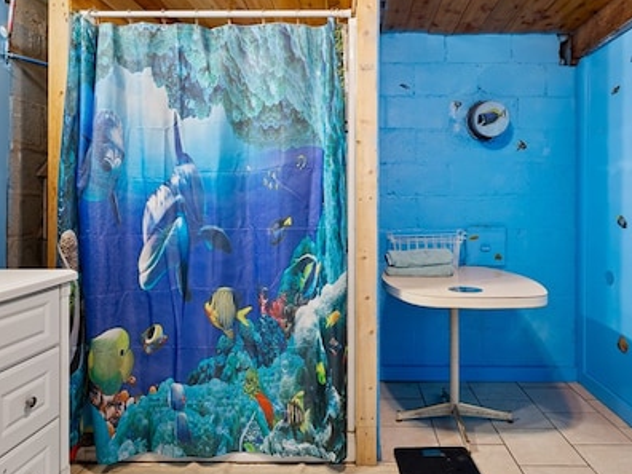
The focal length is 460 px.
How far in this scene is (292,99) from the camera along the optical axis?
188cm

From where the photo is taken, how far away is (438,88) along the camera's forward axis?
2.84 meters

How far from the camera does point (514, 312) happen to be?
2.90 m

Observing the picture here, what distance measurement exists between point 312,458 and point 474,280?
1128 mm

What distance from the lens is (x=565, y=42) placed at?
274 centimetres

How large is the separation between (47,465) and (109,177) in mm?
1012

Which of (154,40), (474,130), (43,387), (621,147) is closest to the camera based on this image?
(43,387)

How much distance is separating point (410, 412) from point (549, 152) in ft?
5.85

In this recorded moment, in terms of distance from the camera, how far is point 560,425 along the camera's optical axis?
2.35 meters

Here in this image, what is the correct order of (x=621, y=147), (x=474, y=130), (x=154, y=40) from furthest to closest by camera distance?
(x=474, y=130) > (x=621, y=147) > (x=154, y=40)

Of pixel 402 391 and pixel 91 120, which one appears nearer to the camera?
pixel 91 120

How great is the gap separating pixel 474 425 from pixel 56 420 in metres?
1.85

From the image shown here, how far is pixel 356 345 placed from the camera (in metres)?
2.02

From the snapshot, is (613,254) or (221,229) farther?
(613,254)

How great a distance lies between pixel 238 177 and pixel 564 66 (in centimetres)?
224

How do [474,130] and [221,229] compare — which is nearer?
[221,229]

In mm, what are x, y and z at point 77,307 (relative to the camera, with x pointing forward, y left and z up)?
(1985, 953, -273)

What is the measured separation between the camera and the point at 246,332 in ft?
6.53

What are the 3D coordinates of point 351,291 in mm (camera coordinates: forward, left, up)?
(1968, -159, -222)

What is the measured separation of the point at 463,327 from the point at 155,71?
7.45ft

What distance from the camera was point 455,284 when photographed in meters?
2.24

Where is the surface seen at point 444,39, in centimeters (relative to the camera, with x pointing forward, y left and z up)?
(281, -83, 127)

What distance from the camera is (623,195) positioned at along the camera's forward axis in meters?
2.32
